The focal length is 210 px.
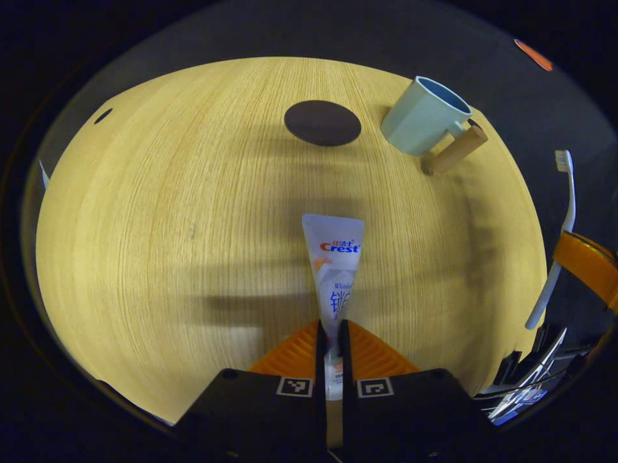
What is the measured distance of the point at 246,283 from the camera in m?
0.17

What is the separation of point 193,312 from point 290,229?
0.12m

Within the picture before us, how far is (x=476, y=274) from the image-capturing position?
198 mm

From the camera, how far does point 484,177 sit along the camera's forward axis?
0.25 meters

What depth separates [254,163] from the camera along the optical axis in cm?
19.5

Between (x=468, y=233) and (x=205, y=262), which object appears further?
(x=468, y=233)

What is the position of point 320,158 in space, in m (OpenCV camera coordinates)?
(0.011, -0.089, 0.209)

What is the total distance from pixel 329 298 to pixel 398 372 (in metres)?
0.06

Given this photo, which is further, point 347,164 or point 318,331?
point 347,164

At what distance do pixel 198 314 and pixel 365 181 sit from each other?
0.729 ft

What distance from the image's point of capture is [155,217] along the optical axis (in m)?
0.17

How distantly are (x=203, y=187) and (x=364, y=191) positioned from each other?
0.16 metres

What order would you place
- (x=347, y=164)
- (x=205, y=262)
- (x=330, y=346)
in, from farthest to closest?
1. (x=347, y=164)
2. (x=205, y=262)
3. (x=330, y=346)

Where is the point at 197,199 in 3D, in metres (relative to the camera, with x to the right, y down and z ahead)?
(-0.109, -0.036, 0.177)

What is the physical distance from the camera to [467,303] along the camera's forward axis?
0.608ft

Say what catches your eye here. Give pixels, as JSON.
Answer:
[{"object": "table", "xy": [146, 225]}]

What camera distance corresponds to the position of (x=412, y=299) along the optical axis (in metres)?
0.18

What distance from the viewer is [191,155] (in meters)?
0.19
